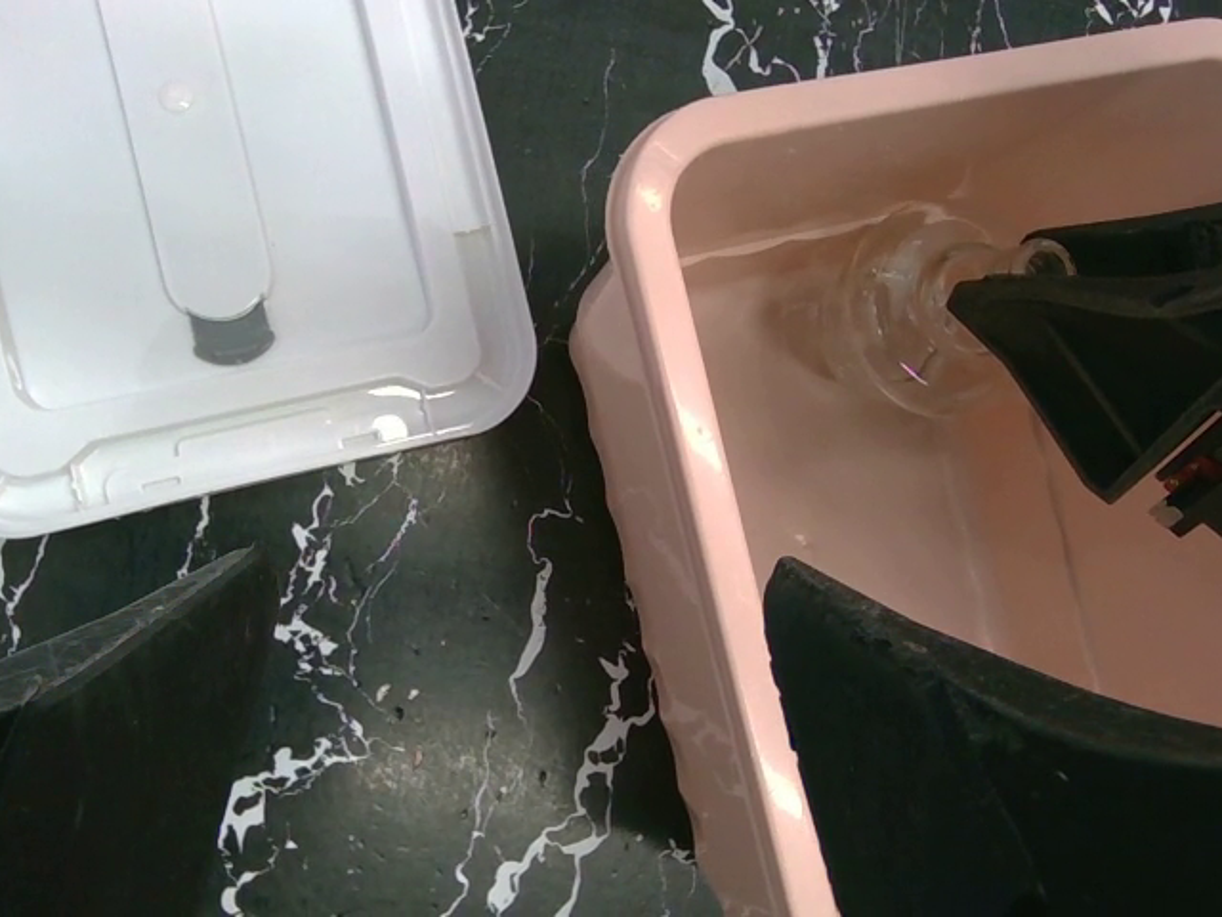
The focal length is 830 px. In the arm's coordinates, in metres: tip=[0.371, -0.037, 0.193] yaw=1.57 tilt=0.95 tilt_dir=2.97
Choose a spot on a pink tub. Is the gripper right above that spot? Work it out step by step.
Pink tub: at (1129, 123)
Spot straight below the gripper: (417, 541)
Gap right in the image ≈ 0.203 m
Gap up in the image ≈ 0.131 m
Image right, in the arm's axes = (cos(yaw), sin(yaw)) = (cos(1.57), sin(1.57)) = (0.001, 1.000)
Image up, in the arm's axes = (-sin(yaw), cos(yaw)) = (-1.000, 0.001)
Move = gap right × image right + gap up × image up = 0.203 × (0.001, 1.000) + 0.131 × (-1.000, 0.001) = (-0.131, 0.203) m
Goal = tip + move = (0.371, -0.037) + (-0.131, 0.203) = (0.240, 0.166) m
Length of the move = √((-0.131)² + 0.203²) = 0.242 m
Lined up (within 0.02 m)? 0.242 ≥ 0.02, so no
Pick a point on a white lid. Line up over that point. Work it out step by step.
White lid: at (157, 180)
Spot straight below the gripper: (417, 541)
Gap right in the image ≈ -0.098 m
Gap up in the image ≈ 0.133 m
Image right, in the arm's axes = (cos(yaw), sin(yaw)) = (cos(1.57), sin(1.57)) = (0.001, 1.000)
Image up, in the arm's axes = (-sin(yaw), cos(yaw)) = (-1.000, 0.001)
Move = gap right × image right + gap up × image up = -0.098 × (0.001, 1.000) + 0.133 × (-1.000, 0.001) = (-0.133, -0.098) m
Goal = tip + move = (0.371, -0.037) + (-0.133, -0.098) = (0.238, -0.135) m
Length of the move = √((-0.133)² + (-0.098)²) = 0.165 m
Lined up before the move (within 0.02 m)? 0.165 ≥ 0.02, so no
